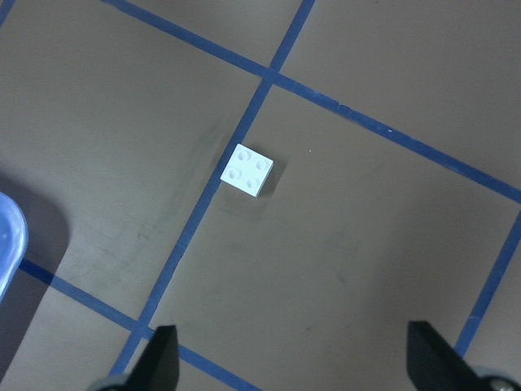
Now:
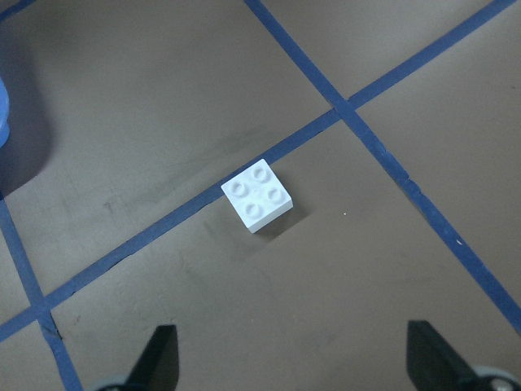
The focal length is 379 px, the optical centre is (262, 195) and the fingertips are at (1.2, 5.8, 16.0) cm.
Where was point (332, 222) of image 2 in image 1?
[305, 161]
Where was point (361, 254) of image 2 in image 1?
[334, 171]
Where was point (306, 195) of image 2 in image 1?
[279, 152]
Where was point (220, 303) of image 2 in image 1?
[261, 253]
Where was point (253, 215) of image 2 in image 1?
[254, 186]
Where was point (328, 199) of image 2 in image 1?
[294, 147]
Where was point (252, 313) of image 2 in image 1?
[285, 246]
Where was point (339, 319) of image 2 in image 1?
[342, 220]
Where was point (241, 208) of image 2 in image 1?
[243, 185]
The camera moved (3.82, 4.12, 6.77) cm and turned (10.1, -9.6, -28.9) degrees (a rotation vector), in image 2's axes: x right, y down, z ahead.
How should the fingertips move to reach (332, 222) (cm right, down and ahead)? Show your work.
In image 1: (305, 161)
Lens distortion: small
With the camera's turn undone = (305, 161) rotated by (-10.1, 9.6, 28.9) degrees = (364, 268)
Shift in y = 268 - 222 = 46 px
Pixels from centre = 268 - 195 = 73 px
Depth = (focal length * move down - pixels from centre * move ahead) / shift = (379 * 4.12 - 73 * 6.77) / 46 = (1561.48 - 494.21) / 46 = 1067.27 / 46 = 23.2 cm
Right of the camera = (x - centre x) * depth / focal length = (332 - 262) * 23.2 / 379 = 4.3 cm
Down from the camera = (y - centre y) * depth / focal length = (222 - 195) * 23.2 / 379 = 1.7 cm
From the fingertips = (right, down, depth) - fingertips = (4.3, 1.7, 23.2) - (1.2, 5.8, 16.0) = (3.1, -4.1, 7.2) cm
Is that point where the fingertips would close? no
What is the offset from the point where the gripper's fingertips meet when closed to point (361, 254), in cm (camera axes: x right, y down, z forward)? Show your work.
In image 1: (334, 171)
Lens distortion: small
With the camera's turn undone = (334, 171) rotated by (-10.1, 9.6, 28.9) degrees = (387, 292)
Shift in y = 292 - 254 = 38 px
Pixels from centre = 292 - 195 = 97 px
Depth = (focal length * move down - pixels from centre * move ahead) / shift = (379 * 4.12 - 97 * 6.77) / 38 = (1561.48 - 656.69) / 38 = 904.79 / 38 = 23.8 cm
Right of the camera = (x - centre x) * depth / focal length = (361 - 262) * 23.8 / 379 = 6.2 cm
Down from the camera = (y - centre y) * depth / focal length = (254 - 195) * 23.8 / 379 = 3.7 cm
From the fingertips = (right, down, depth) - fingertips = (6.2, 3.7, 23.8) - (1.2, 5.8, 16.0) = (5.0, -2.1, 7.8) cm
Is that point where the fingertips would close? no
